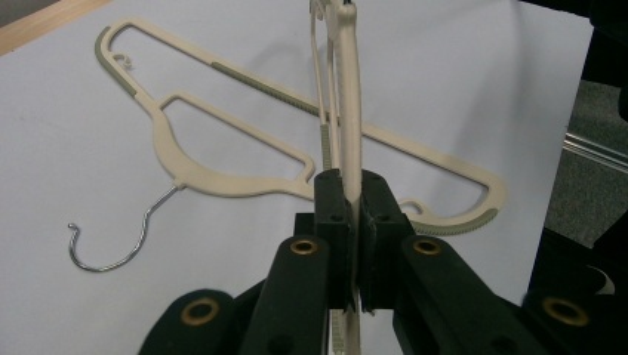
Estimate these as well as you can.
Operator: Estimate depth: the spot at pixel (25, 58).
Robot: About 316 mm.
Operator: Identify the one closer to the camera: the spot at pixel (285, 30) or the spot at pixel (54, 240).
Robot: I'd say the spot at pixel (54, 240).
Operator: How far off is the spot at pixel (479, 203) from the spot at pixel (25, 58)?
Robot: Around 437 mm.
